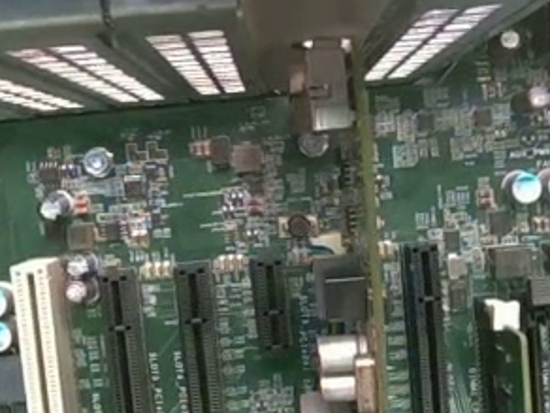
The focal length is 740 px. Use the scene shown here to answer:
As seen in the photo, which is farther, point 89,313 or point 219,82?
point 89,313

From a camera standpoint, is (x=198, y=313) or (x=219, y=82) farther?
(x=198, y=313)

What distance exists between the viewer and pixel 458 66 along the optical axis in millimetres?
201

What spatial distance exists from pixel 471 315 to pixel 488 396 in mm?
22

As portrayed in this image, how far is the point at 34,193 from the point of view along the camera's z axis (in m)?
0.20

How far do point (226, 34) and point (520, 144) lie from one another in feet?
0.38

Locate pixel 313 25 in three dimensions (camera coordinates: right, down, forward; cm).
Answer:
(0.6, -2.6, 10.7)

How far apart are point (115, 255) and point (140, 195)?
18mm

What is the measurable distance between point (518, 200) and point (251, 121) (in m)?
0.07

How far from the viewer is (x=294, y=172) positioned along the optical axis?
0.663ft

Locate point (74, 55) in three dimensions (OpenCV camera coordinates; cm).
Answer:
(-3.1, -2.3, 11.6)

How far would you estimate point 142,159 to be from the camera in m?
0.20

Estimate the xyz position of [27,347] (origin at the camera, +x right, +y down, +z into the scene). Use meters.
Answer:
(-0.063, 0.036, 0.191)

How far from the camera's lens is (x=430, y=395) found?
20.1 cm

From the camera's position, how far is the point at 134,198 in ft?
0.66

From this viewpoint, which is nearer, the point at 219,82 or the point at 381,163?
the point at 219,82

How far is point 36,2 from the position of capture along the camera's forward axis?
0.09 meters

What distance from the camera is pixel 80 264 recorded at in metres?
0.19

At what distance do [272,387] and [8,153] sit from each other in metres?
0.10

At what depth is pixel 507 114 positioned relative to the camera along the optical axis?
0.20 metres

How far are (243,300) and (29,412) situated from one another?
0.205 feet
